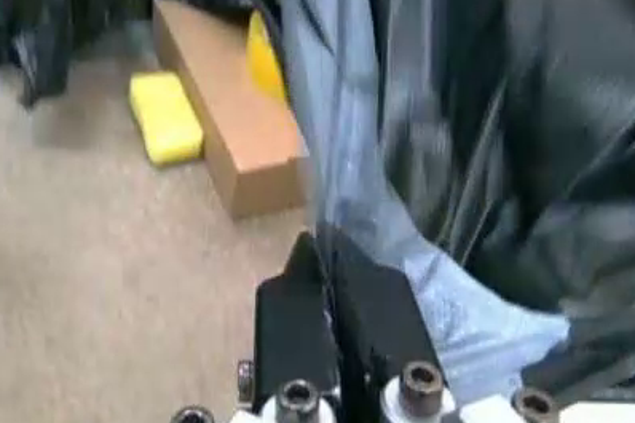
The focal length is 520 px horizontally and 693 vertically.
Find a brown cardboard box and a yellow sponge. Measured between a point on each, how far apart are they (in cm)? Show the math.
Brown cardboard box: at (233, 107), depth ≈ 64.2 cm
Yellow sponge: at (166, 122), depth ≈ 64.1 cm
Offset in the image plane ≈ 8.4 cm
Depth offset = 64.2 - 64.1 = 0.1 cm
Distance = √(offset in the image plane² + depth offset²) = √(8.4² + 0.1²) = 8.4 cm
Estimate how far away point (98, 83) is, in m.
0.69
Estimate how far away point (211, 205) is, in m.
0.63
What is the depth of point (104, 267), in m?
0.54
